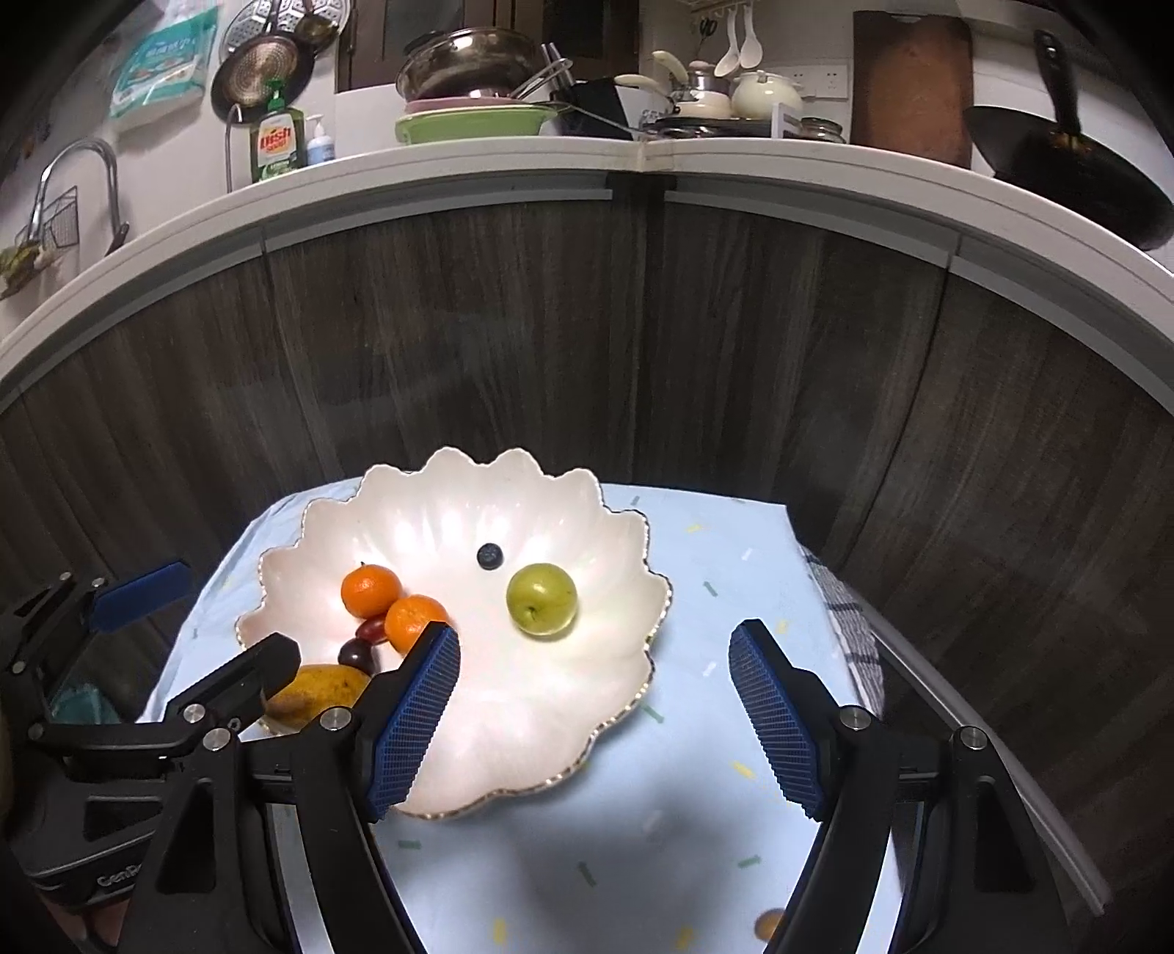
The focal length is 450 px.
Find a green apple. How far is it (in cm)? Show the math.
Pixel: (543, 599)
Edge pixels: (542, 563), (542, 638)
Size in the image = 638 - 563 = 75 px
Actual size ≈ 5.0 cm
Distance = focal length × actual size / size in the image = 450 × 5.0 / 75 = 30.0 cm
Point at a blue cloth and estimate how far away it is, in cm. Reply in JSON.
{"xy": [734, 557], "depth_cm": 36.4}
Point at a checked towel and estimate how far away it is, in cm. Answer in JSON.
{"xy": [855, 630], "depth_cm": 30.3}
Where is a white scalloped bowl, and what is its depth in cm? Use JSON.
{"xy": [616, 624], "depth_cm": 28.8}
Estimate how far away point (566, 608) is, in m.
0.284
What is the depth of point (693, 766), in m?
0.235
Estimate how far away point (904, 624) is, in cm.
33.7
